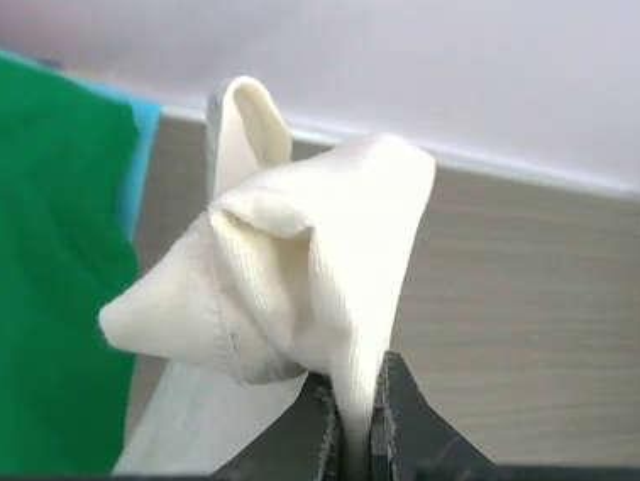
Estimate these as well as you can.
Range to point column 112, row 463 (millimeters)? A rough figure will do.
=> 322
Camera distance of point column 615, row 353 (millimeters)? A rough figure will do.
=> 695
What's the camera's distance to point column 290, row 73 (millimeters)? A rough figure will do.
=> 503
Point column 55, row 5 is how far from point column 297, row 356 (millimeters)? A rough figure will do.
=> 368
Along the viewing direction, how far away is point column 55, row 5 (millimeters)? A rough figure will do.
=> 421
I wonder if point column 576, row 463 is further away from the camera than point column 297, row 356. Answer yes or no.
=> yes
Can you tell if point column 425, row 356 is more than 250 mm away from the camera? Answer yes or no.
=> yes
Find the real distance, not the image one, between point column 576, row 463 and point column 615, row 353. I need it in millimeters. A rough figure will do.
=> 135
